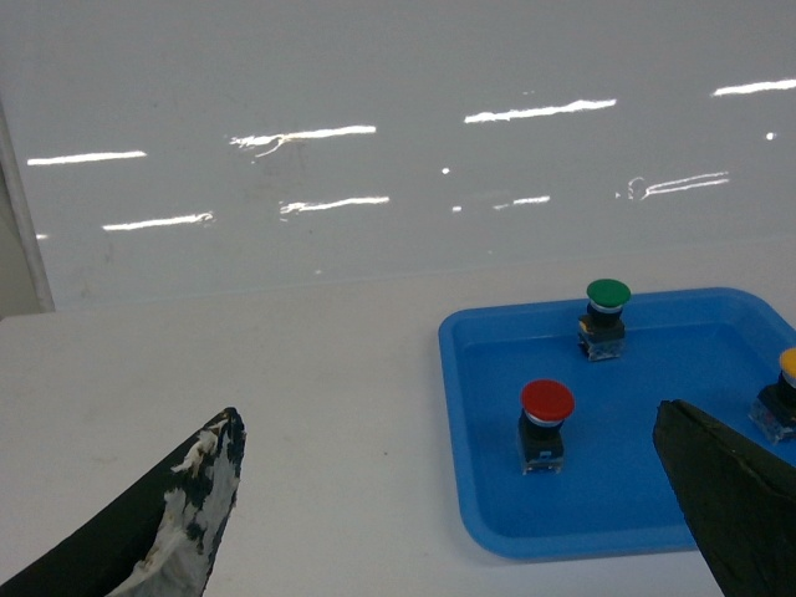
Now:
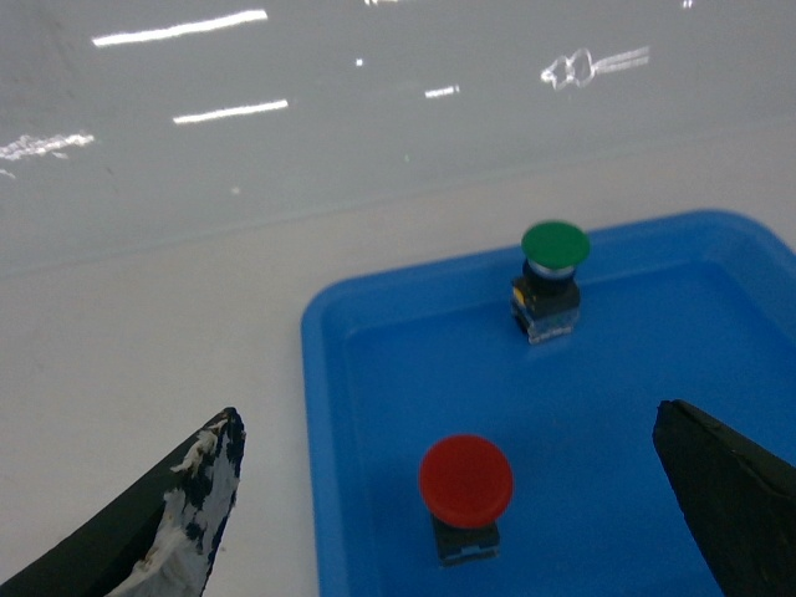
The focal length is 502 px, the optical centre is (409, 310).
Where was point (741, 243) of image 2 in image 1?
[747, 311]
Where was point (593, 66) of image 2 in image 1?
[647, 189]
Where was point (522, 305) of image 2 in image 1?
[585, 332]
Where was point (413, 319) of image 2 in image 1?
[509, 340]
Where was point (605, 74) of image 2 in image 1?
[654, 195]
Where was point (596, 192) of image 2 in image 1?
[645, 274]
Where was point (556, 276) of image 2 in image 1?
[608, 311]
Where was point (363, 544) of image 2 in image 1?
[476, 455]
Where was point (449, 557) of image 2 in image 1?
[531, 462]
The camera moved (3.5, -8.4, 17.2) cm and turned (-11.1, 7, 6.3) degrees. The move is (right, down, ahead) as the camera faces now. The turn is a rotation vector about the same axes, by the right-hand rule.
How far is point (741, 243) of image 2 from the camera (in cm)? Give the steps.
Same point in image 1: (747, 311)
Lens distortion: small
Without the rotation = (747, 311) rotated by (11.1, -7, -6.3) degrees = (664, 184)
Shift in x = 664 − 741 = -77 px
Pixels from centre = 664 − 409 = 255 px
Depth = (focal length × move right − pixels from centre × move ahead) ÷ shift = (502 × 3.5 − 255 × 17.2) ÷ (-77) = (1757 − 4386) ÷ (-77) = -2629 ÷ (-77) = 34.1 cm
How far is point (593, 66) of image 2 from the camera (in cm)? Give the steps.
Same point in image 1: (647, 189)
Lens distortion: small
Without the rotation = (647, 189) rotated by (11.1, -7, -6.3) degrees = (570, 65)
Shift in x = 570 − 593 = -23 px
Pixels from centre = 570 − 409 = 161 px
Depth = (focal length × move right − pixels from centre × move ahead) ÷ shift = (502 × 3.5 − 161 × 17.2) ÷ (-23) = (1757 − 2769.2) ÷ (-23) = -1012.2 ÷ (-23) = 44.0 cm
